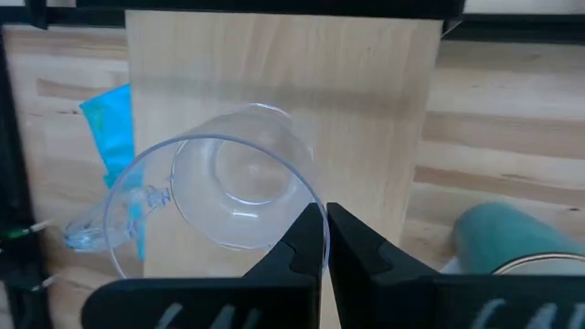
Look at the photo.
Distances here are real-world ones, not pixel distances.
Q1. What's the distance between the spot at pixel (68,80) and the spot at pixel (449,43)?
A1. 476 millimetres

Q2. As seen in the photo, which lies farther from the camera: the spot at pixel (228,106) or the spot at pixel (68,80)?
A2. The spot at pixel (68,80)

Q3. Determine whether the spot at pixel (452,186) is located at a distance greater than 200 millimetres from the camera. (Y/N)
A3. Y

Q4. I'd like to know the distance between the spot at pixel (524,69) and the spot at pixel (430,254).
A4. 203 millimetres

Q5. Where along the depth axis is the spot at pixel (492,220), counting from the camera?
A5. 267 millimetres

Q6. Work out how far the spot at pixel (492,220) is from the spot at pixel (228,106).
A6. 250 millimetres

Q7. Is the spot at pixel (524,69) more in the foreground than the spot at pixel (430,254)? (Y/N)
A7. Y

